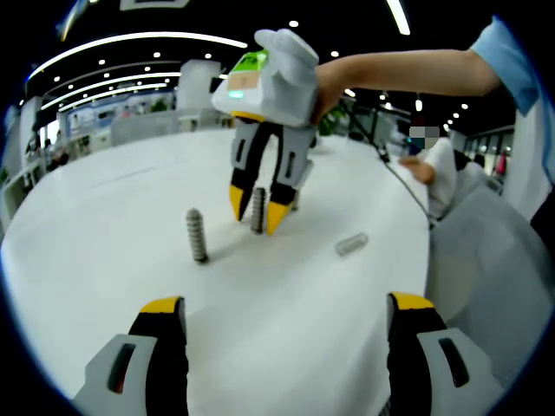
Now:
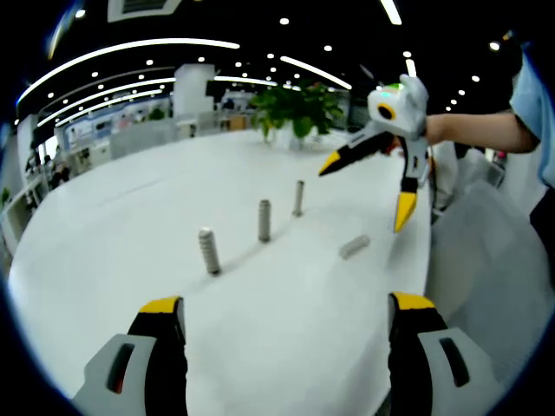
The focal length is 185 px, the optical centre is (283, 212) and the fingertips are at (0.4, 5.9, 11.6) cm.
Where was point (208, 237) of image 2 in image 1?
[196, 219]
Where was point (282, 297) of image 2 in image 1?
[273, 291]
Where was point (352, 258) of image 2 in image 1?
[349, 256]
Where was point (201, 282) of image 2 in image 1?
[188, 268]
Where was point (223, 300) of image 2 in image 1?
[209, 289]
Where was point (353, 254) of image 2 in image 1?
[351, 252]
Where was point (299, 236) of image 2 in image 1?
[294, 229]
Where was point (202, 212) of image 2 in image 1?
[194, 199]
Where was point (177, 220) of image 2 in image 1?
[168, 206]
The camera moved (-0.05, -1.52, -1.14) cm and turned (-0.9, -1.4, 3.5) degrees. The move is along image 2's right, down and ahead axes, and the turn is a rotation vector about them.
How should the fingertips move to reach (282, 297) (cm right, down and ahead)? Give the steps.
Match in image 1: (273, 291)
Lens distortion: small
Corrected for the turn = (273, 291) rotated by (0.9, 1.4, -3.5) degrees = (282, 288)
Disparity in y = 288 - 297 = -9 px, too small to triangulate
Estimated depth ≈ 16.9 cm
Right of the camera ≈ -0.1 cm
Down from the camera ≈ 8.4 cm
Offset = (right, down, depth) - fingertips = (-0.1, 8.4, 16.9) - (0.4, 5.9, 11.6) = (-0.5, 2.5, 5.3) cm
Between the fingers? no
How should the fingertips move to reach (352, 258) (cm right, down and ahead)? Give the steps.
Match in image 1: (349, 256)
Lens distortion: too large to triangulate
Estimated depth ≈ 22.0 cm
Right of the camera ≈ 8.9 cm
Down from the camera ≈ 5.9 cm
Offset = (right, down, depth) - fingertips = (8.9, 5.9, 22.0) - (0.4, 5.9, 11.6) = (8.5, 0.0, 10.4) cm
Between the fingers? no
